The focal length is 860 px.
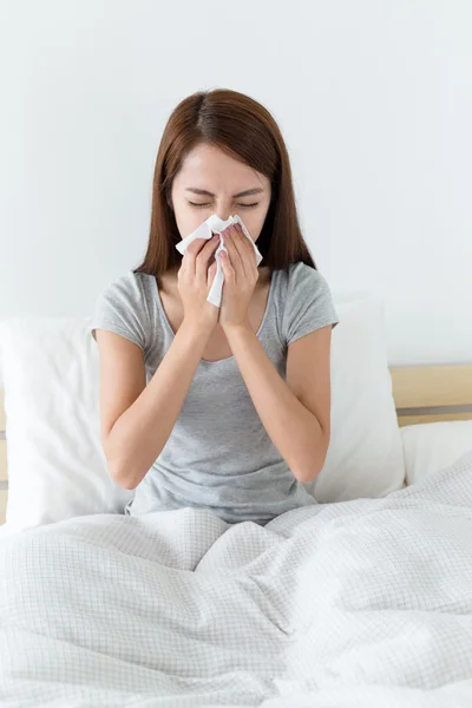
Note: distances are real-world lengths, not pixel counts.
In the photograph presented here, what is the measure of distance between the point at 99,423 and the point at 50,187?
0.52 m

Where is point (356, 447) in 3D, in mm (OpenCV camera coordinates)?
(235, 182, 1677)

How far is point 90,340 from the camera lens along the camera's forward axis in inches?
63.8

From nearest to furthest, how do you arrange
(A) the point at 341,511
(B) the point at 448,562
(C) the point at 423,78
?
(B) the point at 448,562 < (A) the point at 341,511 < (C) the point at 423,78

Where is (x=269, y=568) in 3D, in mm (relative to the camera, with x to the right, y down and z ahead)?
(46, 291, 1174)

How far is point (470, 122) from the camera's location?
6.43 feet

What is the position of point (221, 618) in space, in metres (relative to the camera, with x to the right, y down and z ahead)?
(-0.02, 0.33, 1.06)

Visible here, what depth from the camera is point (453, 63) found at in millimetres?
1922

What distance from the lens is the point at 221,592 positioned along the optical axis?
1.11 metres

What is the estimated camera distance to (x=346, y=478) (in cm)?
166

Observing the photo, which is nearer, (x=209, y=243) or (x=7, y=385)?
(x=209, y=243)

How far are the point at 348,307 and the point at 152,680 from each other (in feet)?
3.19

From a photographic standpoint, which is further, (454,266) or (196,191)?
(454,266)

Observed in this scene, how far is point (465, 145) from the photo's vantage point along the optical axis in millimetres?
1964

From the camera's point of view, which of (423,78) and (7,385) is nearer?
(7,385)

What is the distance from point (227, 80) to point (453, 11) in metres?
0.54

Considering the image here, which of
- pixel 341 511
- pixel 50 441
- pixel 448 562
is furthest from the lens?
pixel 50 441

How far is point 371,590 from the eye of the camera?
1.02m

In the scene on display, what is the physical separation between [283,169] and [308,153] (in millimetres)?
504

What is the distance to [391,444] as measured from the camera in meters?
1.70

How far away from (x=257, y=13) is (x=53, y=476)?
1.03 metres

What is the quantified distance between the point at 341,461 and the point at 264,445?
10.5 inches

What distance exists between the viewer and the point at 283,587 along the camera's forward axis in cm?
113
